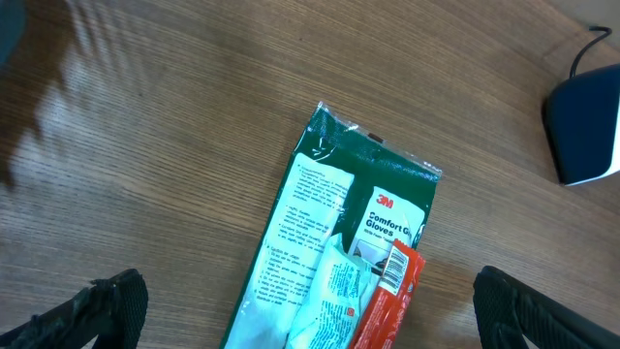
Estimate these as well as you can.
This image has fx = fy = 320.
Input: Distance from the jaw tips to the packet at pixel (354, 178) along the approach axis?
[a] 8 cm
[b] 16 cm
[c] 34 cm
[d] 4 cm
Output: [b]
Input: Which side of the fingers is the packet at pixel (354, 178) on, and how far over?
[a] right: 4 cm
[b] left: 4 cm
Output: [a]
